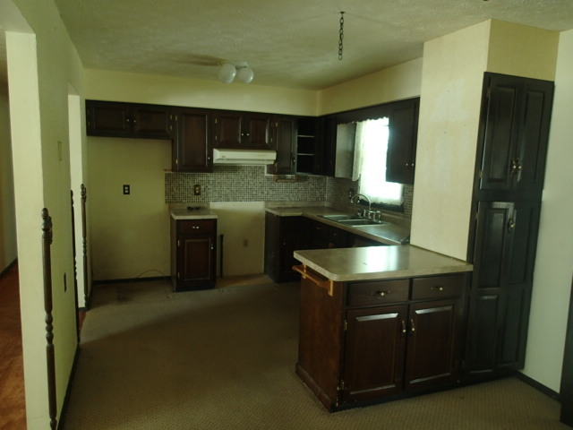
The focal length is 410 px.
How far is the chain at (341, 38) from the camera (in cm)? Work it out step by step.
Endpoints: (342, 11), (340, 60)
Physical size: about 30.7 cm
Apparent size = sqrt((342 - 340)^2 + (60 - 11)^2) = 49 px
Distance = focal length * physical size / apparent size = 410 * 30.7 / 49 = 256.9 cm
